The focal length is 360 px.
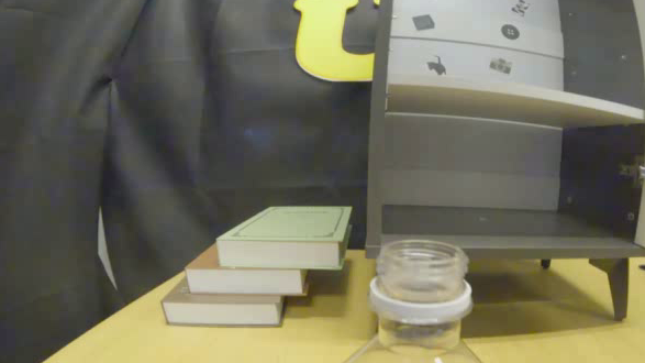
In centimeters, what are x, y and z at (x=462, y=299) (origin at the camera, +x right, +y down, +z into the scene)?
(4.2, 4.1, 9.5)

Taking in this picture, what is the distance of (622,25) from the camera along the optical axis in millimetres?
353

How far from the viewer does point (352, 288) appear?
0.58 meters

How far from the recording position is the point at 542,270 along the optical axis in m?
0.58

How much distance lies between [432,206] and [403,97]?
0.27m

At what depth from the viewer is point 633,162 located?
344mm

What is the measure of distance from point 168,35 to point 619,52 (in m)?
1.08

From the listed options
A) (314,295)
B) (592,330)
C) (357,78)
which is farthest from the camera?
(357,78)

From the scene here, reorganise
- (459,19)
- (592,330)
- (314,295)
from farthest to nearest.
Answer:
(459,19) > (314,295) > (592,330)

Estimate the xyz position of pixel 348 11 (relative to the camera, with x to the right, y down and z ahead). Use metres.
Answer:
(0.036, -0.521, 0.847)

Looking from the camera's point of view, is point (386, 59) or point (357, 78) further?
point (357, 78)

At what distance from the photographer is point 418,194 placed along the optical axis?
628 millimetres

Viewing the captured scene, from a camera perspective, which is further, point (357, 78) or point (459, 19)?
point (357, 78)

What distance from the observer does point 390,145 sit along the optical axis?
634 mm

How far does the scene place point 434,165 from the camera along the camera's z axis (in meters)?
0.62

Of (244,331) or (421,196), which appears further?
(421,196)

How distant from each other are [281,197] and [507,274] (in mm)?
552

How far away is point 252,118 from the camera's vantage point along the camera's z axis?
865mm

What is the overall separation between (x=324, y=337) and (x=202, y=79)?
31.00 inches

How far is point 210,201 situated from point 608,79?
0.92 metres

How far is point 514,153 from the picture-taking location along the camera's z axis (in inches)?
23.34

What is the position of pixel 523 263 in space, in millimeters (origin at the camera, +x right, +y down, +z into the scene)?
(417, 189, 624)

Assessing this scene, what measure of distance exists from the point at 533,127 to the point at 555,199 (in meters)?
0.17
